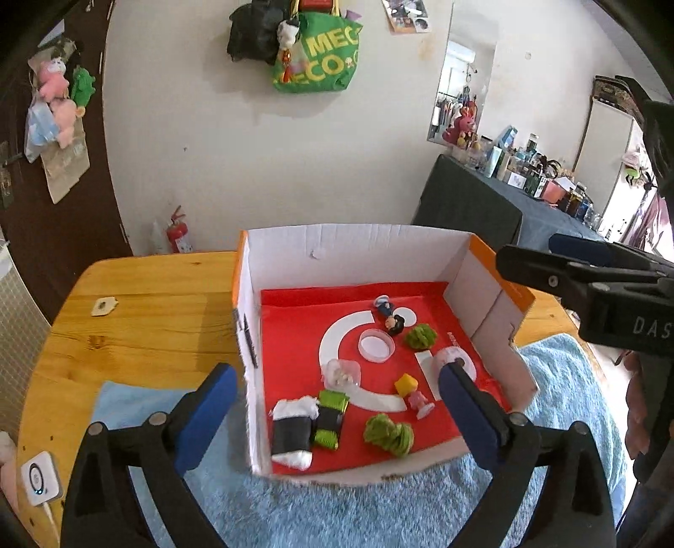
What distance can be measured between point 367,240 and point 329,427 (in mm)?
203

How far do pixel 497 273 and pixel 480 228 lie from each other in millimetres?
818

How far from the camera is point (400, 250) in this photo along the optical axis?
0.310m

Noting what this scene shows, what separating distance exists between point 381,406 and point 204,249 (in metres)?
1.513

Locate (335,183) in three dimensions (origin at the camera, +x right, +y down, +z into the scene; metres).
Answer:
(-0.009, -0.565, 1.263)

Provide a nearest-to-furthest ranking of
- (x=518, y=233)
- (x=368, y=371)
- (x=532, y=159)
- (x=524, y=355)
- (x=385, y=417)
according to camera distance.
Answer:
(x=385, y=417) < (x=368, y=371) < (x=524, y=355) < (x=518, y=233) < (x=532, y=159)

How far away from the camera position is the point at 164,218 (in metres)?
1.237

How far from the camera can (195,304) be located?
0.319 meters

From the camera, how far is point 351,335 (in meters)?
0.307

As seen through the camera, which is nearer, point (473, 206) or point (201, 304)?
point (201, 304)

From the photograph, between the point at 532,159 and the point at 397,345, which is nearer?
the point at 397,345

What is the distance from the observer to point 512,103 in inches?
36.70

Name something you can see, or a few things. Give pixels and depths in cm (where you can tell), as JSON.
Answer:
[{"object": "small white tag", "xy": [102, 305]}, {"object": "blonde pink doll", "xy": [415, 394], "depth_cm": 23.8}, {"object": "black-white sushi roll", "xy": [292, 434], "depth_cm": 19.0}, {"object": "open cardboard box", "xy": [357, 249], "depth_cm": 29.9}, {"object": "wooden table", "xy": [147, 303], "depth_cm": 30.6}, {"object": "clear round lid", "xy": [376, 344]}]

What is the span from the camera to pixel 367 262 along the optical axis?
314 millimetres

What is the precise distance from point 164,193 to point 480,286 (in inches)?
60.14

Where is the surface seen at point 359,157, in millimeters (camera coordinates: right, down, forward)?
(110, -678, 1175)

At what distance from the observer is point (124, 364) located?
9.08 inches

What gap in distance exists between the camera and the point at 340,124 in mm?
1046
